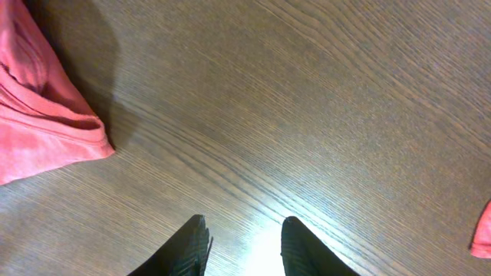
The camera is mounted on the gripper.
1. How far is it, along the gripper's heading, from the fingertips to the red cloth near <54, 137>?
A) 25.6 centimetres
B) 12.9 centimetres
B
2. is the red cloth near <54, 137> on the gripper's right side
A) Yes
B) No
B
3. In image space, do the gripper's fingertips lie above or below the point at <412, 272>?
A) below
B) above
B
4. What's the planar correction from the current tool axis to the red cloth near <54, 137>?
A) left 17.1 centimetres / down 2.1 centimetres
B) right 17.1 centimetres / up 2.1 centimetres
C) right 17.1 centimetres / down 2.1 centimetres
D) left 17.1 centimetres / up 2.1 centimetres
A
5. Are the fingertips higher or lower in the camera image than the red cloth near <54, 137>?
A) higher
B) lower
B
